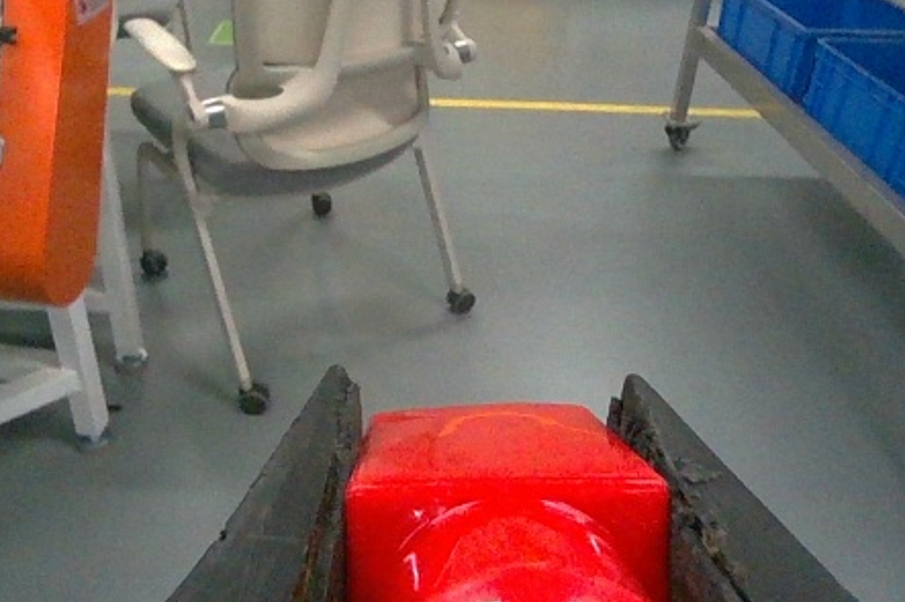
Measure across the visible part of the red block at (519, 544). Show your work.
Physical size ≈ 2.9 cm
Opposite edges: (348, 544), (669, 544)
Apparent size = 669 - 348 = 321 px
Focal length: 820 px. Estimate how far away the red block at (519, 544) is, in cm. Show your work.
Depth = focal length * physical size / apparent size = 820 * 2.9 / 321 = 7.4 cm
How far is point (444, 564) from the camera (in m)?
0.071
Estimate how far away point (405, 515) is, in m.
0.075
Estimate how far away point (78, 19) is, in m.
1.009
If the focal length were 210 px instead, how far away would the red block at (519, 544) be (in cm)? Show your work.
Depth = focal length * physical size / apparent size = 210 * 2.9 / 321 = 1.9 cm
